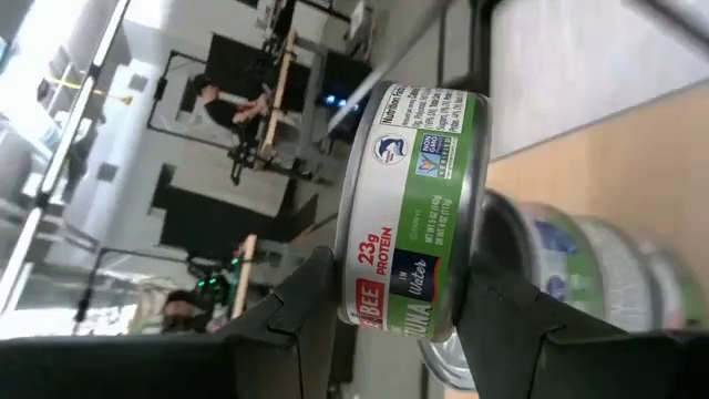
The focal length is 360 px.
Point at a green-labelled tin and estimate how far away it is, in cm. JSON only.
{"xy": [415, 211], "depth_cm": 8.7}
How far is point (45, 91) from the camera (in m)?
3.163
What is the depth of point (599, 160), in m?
0.217
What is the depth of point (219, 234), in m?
3.828
